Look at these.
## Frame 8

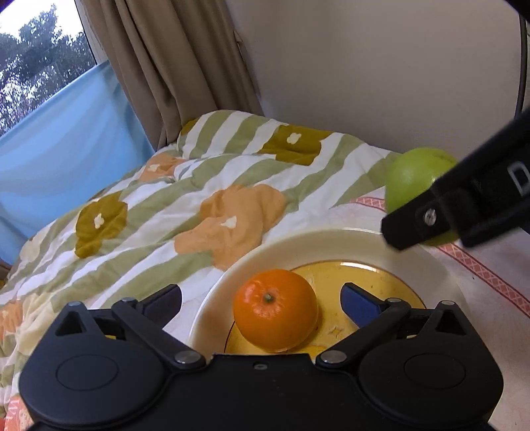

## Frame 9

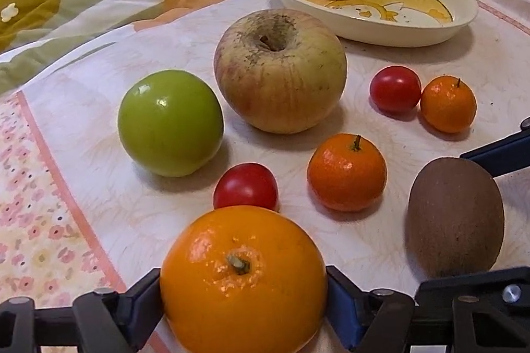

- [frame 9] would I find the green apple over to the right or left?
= left
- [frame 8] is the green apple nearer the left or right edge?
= right
